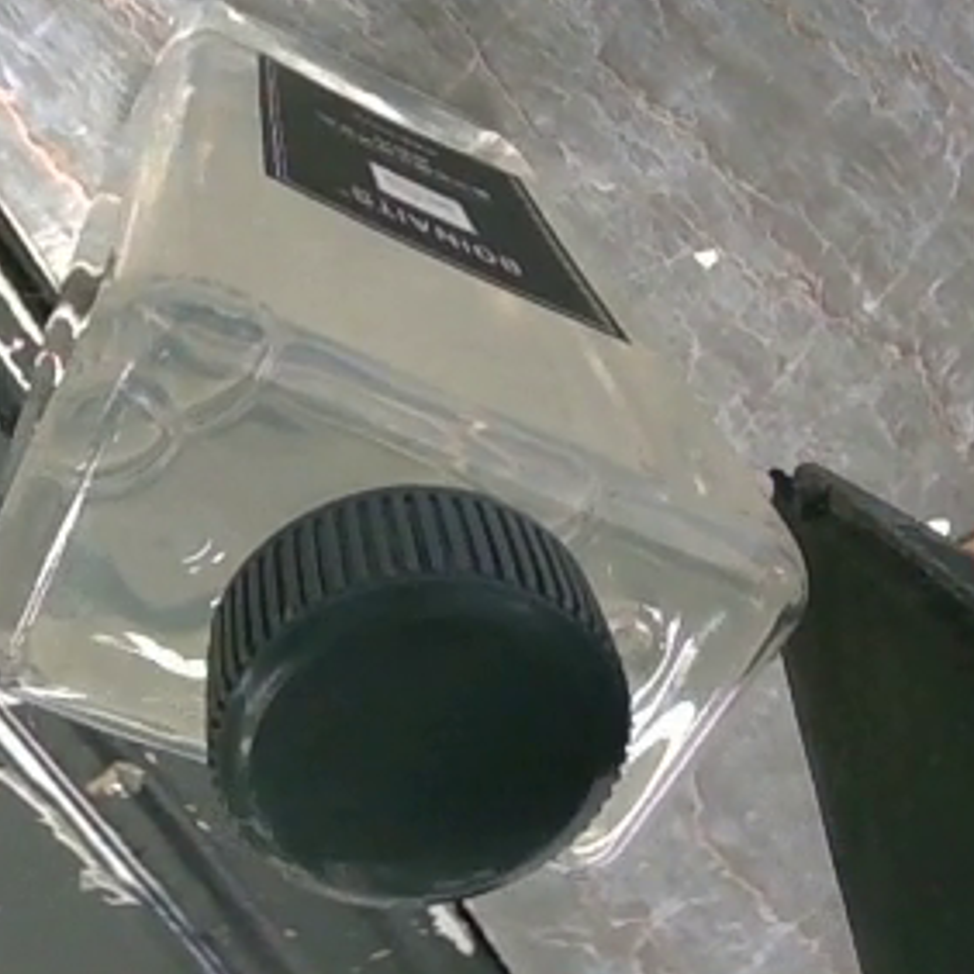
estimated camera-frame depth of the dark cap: 0.11m
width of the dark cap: 0.04m
